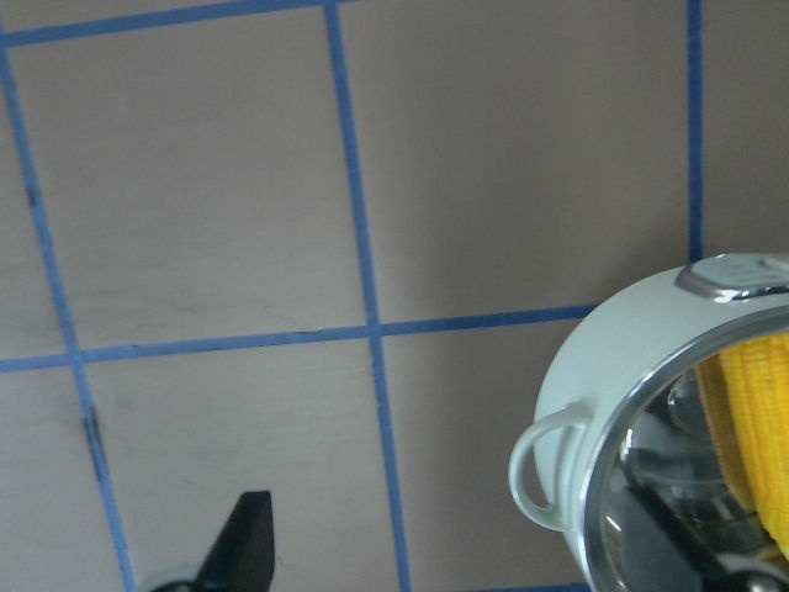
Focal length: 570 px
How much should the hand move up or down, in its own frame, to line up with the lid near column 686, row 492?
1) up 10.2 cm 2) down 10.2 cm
2)
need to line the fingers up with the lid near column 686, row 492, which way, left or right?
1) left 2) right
2)
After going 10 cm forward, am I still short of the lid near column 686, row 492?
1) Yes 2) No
1)
